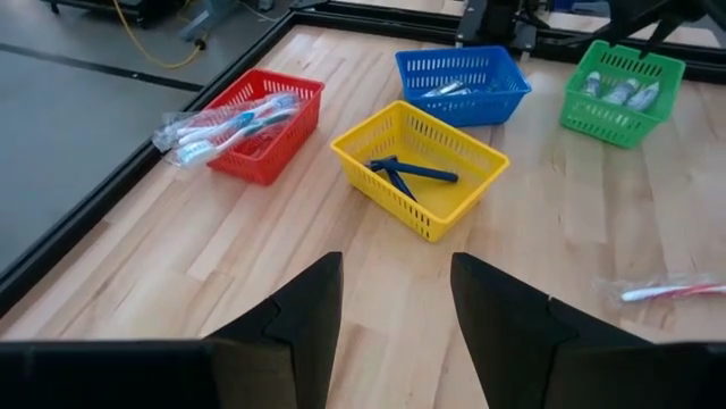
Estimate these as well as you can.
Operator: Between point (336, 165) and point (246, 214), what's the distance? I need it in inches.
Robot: 4.7 inches.
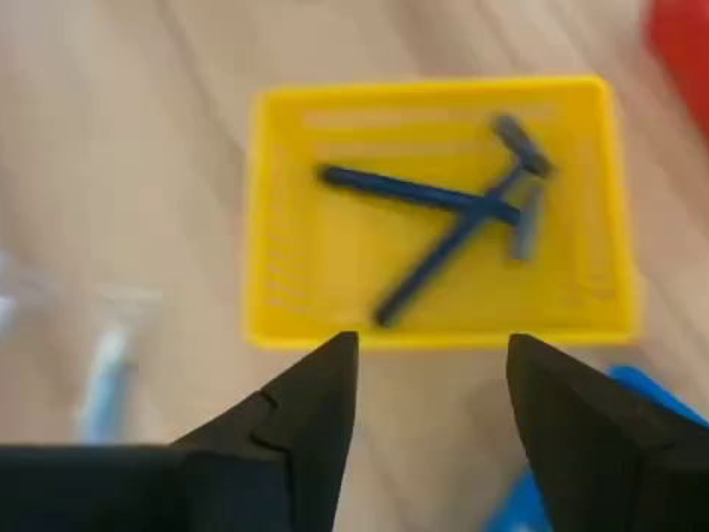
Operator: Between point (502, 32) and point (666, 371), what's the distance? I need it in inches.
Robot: 8.0 inches.
